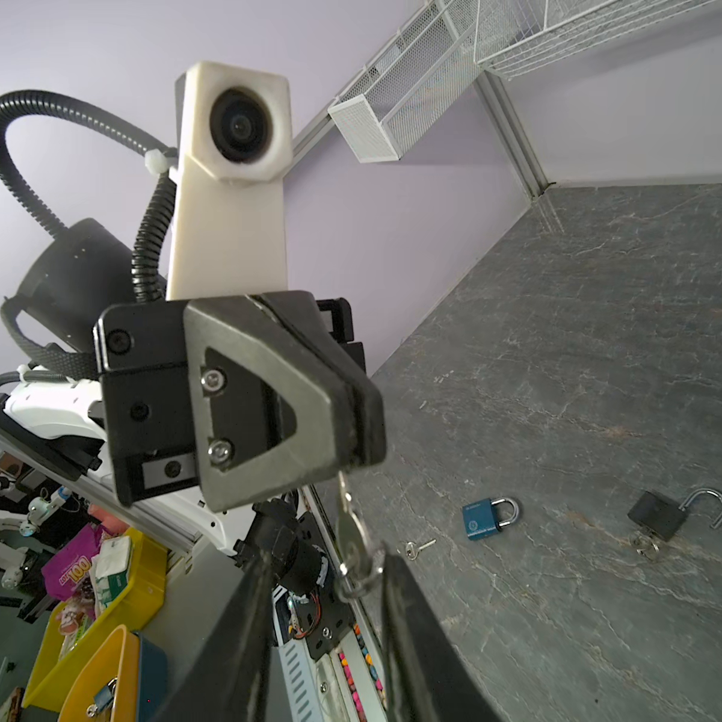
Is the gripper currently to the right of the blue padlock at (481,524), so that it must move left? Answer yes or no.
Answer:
No.
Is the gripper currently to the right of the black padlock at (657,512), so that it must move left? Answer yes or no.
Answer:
No.
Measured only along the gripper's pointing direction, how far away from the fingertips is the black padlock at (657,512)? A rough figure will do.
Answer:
20 centimeters.
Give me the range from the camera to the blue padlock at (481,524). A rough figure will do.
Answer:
46 centimeters.
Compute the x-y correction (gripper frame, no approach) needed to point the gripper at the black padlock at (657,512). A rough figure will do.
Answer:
Right 30 centimeters, down 20 centimeters.
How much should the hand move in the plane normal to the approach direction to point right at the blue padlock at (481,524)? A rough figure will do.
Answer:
Right 18 centimeters, down 29 centimeters.
